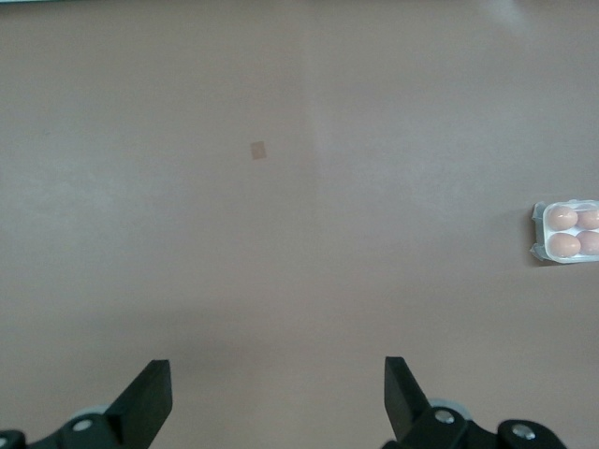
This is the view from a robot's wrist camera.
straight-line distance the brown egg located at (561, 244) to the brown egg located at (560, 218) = 1.7 inches
